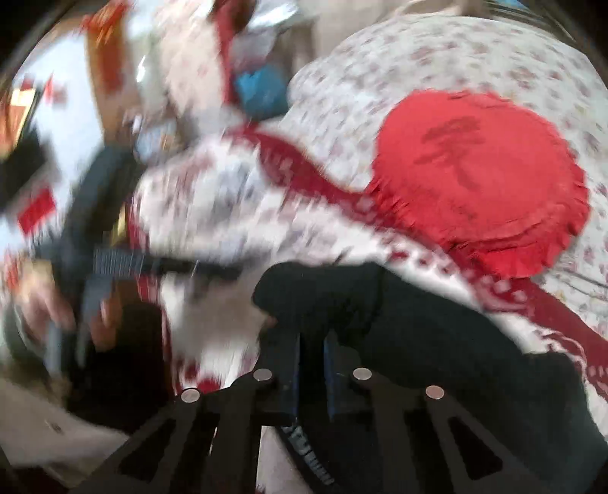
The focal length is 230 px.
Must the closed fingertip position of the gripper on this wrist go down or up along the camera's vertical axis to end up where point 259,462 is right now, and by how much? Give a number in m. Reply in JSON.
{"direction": "down", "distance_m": 0.123}

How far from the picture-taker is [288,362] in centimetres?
8.9

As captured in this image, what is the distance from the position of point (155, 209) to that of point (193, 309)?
0.319m

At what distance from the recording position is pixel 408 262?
0.277 meters

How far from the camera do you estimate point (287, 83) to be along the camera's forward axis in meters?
0.851

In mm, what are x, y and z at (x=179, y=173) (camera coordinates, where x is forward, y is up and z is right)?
(486, 240, -315)

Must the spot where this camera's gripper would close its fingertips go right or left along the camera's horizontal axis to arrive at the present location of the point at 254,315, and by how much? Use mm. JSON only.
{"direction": "left", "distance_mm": 58}

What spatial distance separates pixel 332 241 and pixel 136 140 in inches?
59.86

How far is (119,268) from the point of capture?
0.366 feet

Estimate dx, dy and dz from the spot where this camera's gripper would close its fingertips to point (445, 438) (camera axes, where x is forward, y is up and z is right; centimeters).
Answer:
(-8.5, -1.1, 3.8)

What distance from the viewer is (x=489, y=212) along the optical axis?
0.807 ft

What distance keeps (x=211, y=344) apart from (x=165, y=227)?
33.2cm

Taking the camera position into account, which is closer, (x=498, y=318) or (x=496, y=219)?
(x=498, y=318)

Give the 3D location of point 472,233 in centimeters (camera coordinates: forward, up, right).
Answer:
(27.1, 5.1, 23.9)

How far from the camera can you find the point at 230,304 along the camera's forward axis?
0.266 m

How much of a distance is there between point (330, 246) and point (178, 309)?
0.225 meters

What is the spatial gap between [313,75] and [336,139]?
338 mm

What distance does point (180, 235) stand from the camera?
0.438 m

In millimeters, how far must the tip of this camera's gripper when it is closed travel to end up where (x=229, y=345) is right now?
135

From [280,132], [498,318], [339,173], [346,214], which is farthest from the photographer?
[280,132]

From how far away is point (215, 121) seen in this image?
3.929ft

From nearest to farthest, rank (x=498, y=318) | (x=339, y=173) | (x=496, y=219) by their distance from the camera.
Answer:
(x=498, y=318)
(x=496, y=219)
(x=339, y=173)

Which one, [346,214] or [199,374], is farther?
[346,214]

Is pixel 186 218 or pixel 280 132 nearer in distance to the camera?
pixel 186 218

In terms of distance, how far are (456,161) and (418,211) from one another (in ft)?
0.344

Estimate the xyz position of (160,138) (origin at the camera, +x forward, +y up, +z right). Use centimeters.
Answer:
(110.9, 83.5, -92.3)

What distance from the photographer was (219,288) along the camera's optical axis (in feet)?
0.940
